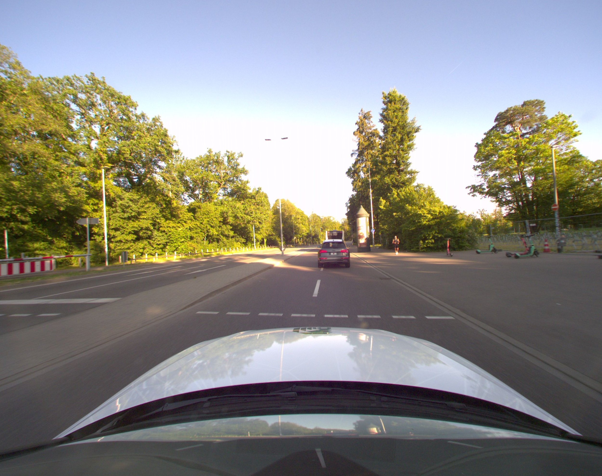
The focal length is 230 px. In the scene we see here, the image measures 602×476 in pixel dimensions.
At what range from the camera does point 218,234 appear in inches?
1900

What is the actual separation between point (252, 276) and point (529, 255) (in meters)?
14.2

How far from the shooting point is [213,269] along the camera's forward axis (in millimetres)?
14980

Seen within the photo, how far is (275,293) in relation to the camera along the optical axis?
714 cm

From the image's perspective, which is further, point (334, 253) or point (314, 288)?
point (334, 253)

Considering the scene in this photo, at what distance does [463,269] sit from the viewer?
10090 millimetres

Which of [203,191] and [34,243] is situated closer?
[34,243]

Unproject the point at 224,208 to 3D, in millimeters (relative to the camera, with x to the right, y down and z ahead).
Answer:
(-14696, -5586, 45917)

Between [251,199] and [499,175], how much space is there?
49.3 meters

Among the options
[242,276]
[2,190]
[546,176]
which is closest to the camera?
[242,276]

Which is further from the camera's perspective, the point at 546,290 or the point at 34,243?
the point at 34,243

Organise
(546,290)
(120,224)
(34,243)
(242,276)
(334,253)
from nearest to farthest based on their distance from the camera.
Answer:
1. (546,290)
2. (242,276)
3. (334,253)
4. (34,243)
5. (120,224)

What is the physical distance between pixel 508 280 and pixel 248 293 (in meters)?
8.32

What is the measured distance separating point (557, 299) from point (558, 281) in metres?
2.35

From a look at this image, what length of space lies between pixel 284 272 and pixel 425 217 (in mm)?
14729

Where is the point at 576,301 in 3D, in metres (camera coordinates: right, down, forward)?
(5.89, 1.35, 4.80)

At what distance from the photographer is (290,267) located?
14908 mm

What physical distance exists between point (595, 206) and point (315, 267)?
7301cm

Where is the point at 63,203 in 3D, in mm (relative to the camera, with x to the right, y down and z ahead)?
(-18867, -2733, 19284)

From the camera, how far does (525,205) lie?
36.1 metres

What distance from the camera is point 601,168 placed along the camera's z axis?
47.6 meters

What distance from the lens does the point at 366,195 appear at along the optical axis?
169ft

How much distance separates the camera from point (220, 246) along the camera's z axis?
1882 inches
